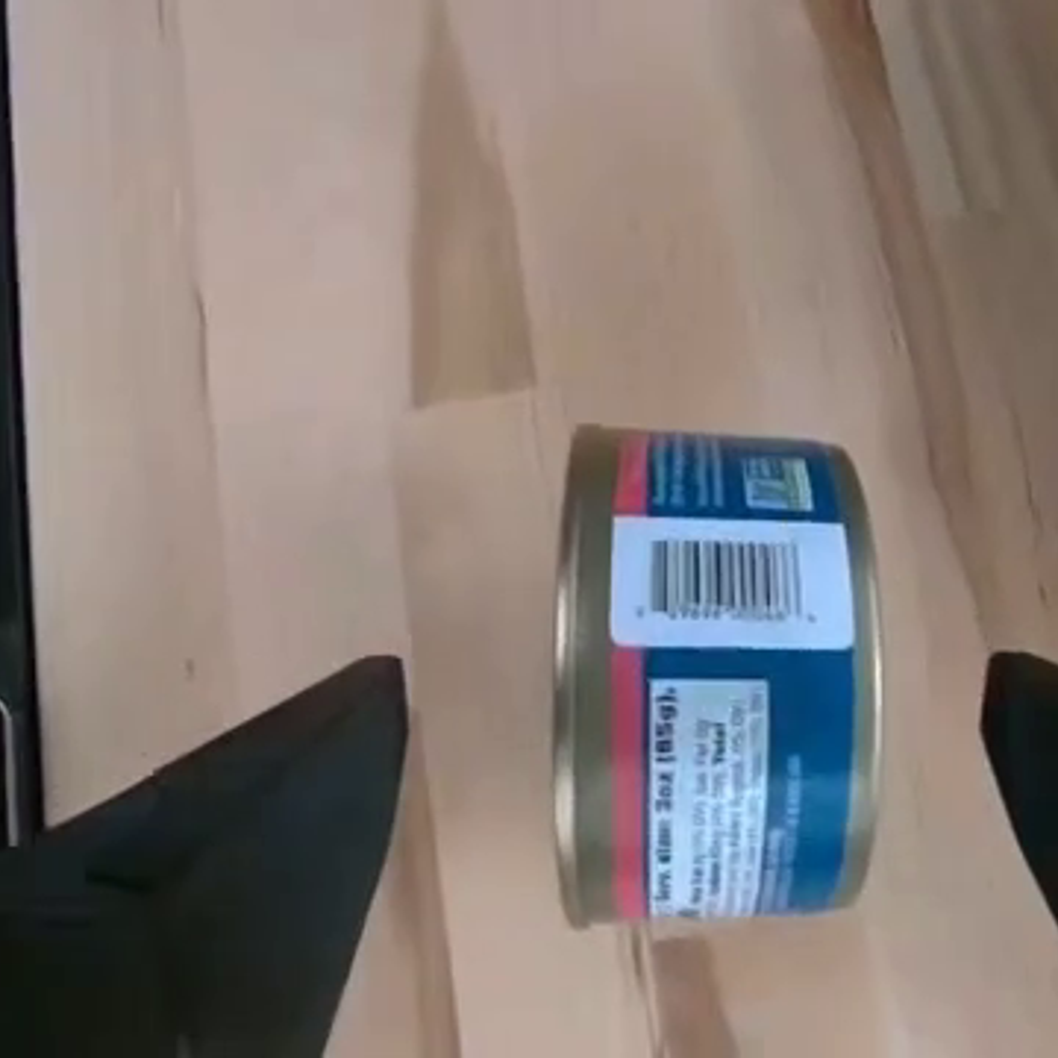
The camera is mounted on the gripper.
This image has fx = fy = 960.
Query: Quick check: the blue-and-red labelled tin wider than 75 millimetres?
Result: No.
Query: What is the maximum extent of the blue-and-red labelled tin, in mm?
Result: 70 millimetres.
